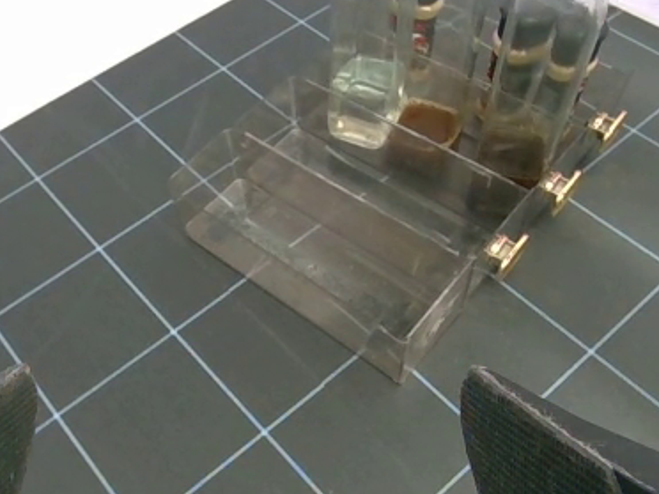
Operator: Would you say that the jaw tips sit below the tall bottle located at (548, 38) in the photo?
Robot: Yes
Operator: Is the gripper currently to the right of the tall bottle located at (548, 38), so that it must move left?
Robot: No
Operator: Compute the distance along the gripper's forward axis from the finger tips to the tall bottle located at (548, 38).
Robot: 12.4 inches
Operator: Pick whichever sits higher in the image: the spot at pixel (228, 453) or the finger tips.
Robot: The finger tips
